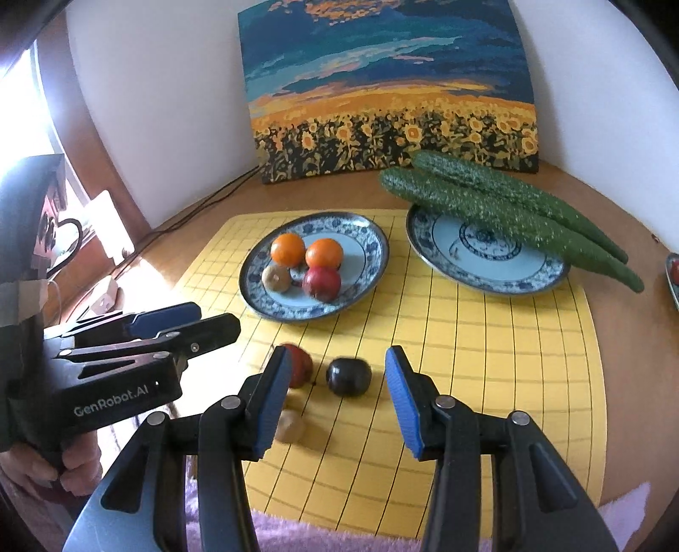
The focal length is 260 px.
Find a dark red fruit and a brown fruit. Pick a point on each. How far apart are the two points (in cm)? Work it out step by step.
Dark red fruit: pixel (321, 283), depth ≈ 20.2 cm
Brown fruit: pixel (276, 277), depth ≈ 22.2 cm
Gap across the image ≈ 4.2 cm
Depth gap = 22.2 - 20.2 = 2.0 cm
Straight-line distance = sqrt(gap across the image^2 + depth gap^2) = sqrt(4.2^2 + 2.0^2) = 4.7 cm
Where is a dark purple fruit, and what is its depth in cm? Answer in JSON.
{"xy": [349, 376], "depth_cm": 15.2}
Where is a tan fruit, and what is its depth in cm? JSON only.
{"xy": [291, 426], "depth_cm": 13.9}
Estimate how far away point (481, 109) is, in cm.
29.1
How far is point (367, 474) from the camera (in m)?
0.126
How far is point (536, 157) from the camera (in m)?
0.299
